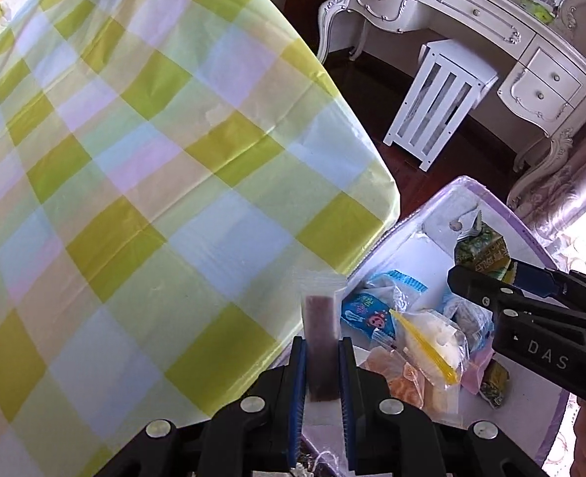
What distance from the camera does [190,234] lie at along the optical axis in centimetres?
18.3

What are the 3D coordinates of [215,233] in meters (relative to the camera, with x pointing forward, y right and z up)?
(0.186, -0.048, 0.004)

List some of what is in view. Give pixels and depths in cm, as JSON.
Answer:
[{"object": "dark reddish bar", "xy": [320, 339], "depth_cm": 11.0}, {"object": "checked counter", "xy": [99, 166], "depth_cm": 20.0}]

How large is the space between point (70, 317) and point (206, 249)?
0.10 meters

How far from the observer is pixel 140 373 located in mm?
136

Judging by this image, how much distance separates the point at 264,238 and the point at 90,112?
217 millimetres

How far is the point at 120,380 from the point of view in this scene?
132 mm

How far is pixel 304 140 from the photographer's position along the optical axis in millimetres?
232

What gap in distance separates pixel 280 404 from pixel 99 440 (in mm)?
126

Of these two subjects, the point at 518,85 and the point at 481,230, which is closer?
the point at 481,230

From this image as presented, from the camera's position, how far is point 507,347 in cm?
9.9

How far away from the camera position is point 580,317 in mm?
87

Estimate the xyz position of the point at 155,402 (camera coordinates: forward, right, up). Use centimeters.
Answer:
(13.0, -7.4, -8.2)

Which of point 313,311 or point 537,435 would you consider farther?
point 537,435

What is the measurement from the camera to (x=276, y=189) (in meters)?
0.21

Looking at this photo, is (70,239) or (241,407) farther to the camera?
(70,239)

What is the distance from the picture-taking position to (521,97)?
81.0cm

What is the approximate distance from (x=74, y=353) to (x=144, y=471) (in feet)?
0.43
